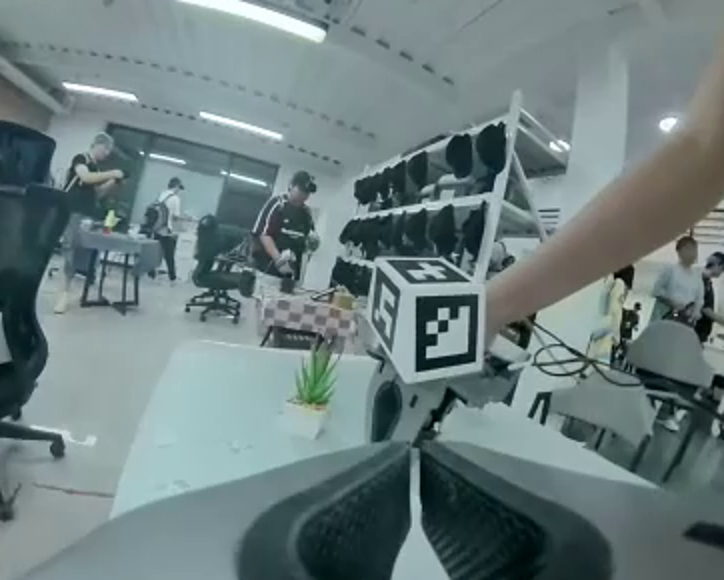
Q1. What's the z-distance of the point at [563, 397] from the camera?
A1. The z-distance from the camera to the point at [563, 397] is 1.17 m.

Q2. What's the z-distance of the point at [551, 397] from the camera?
A2. The z-distance from the camera to the point at [551, 397] is 1.19 m.

Q3. What's the z-distance of the point at [251, 337] from the camera?
A3. The z-distance from the camera to the point at [251, 337] is 3.10 m.

Q4. What's the z-distance of the point at [183, 393] from the camera?
A4. The z-distance from the camera to the point at [183, 393] is 0.39 m.

